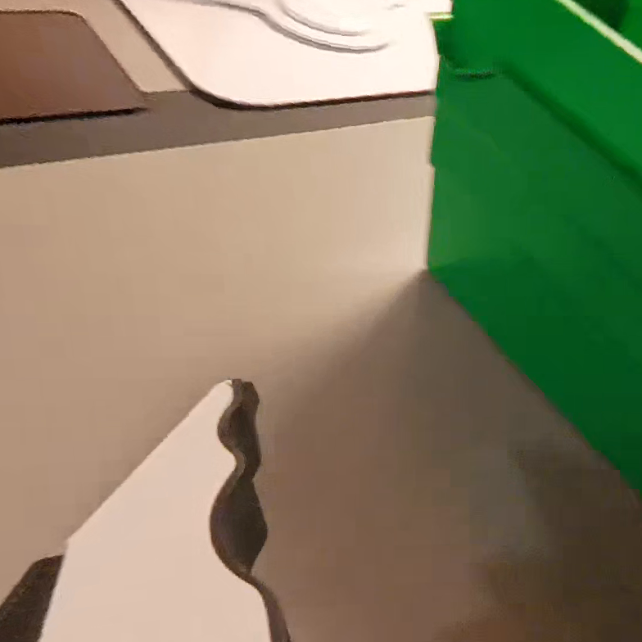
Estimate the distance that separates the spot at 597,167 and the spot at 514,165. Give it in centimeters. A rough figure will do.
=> 4
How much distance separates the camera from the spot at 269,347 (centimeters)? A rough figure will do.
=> 26
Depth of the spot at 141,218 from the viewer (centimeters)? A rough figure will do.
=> 31
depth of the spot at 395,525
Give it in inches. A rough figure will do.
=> 8
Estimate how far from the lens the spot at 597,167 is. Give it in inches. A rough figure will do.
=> 8
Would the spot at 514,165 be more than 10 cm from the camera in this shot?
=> Yes.
